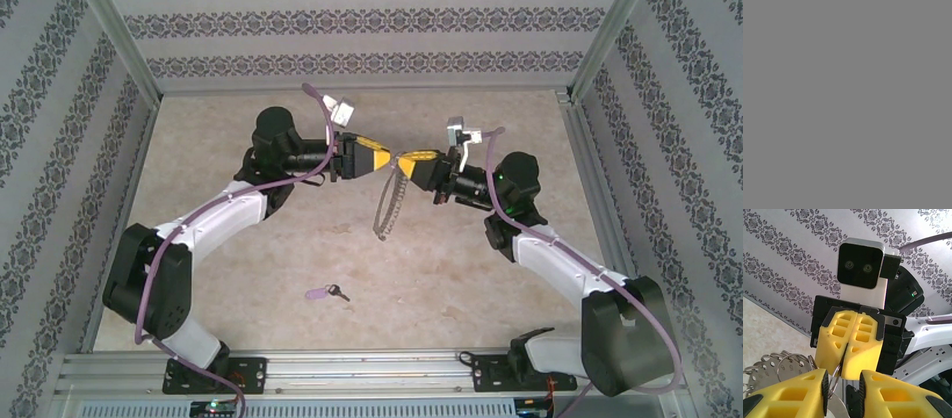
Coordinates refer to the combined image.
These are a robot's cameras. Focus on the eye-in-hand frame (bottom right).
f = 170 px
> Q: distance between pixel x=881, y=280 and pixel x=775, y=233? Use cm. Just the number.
55.3
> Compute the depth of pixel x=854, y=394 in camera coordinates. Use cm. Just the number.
56.5
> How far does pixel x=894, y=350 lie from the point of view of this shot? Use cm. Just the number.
18.5
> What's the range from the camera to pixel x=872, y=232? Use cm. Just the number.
58.8
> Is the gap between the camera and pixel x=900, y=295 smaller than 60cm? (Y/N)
Y.
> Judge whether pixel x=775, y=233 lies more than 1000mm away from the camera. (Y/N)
N.
